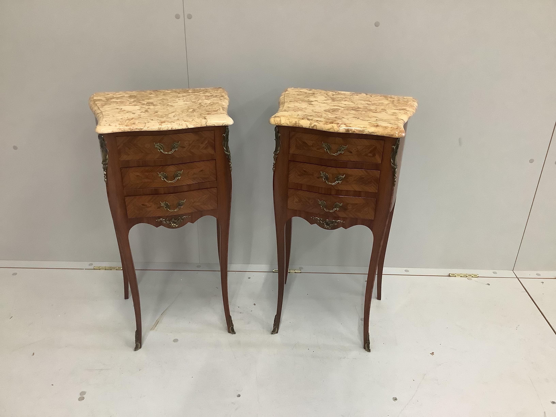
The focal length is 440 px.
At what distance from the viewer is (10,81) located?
184 cm

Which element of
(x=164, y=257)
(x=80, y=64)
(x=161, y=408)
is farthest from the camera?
(x=164, y=257)

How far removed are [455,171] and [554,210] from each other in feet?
1.77

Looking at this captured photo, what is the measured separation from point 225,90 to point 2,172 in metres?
1.12

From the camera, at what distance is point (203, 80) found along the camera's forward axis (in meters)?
1.85

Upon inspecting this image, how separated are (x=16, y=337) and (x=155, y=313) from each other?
0.55m

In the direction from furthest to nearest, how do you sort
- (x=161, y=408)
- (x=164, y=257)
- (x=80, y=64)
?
(x=164, y=257) → (x=80, y=64) → (x=161, y=408)

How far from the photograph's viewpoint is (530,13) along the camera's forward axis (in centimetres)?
171

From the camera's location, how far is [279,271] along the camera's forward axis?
172 cm

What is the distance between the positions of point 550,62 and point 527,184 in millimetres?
538

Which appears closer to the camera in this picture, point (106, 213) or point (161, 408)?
point (161, 408)

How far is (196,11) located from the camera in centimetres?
174

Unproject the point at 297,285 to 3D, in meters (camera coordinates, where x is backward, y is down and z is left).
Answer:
(-2.08, 0.37, -0.09)

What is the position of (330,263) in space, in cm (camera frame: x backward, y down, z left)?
(-219, 28, -26)

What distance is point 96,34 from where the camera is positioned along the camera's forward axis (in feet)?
5.81

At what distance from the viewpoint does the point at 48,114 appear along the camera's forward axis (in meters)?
1.90

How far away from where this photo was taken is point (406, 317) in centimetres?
191

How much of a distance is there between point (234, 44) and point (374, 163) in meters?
0.80

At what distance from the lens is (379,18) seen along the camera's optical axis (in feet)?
5.69

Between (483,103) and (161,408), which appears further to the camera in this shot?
(483,103)

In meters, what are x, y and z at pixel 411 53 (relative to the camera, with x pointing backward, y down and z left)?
(-1.78, -0.63, -0.55)

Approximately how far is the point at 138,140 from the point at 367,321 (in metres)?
1.09

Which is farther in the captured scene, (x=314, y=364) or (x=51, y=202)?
(x=51, y=202)
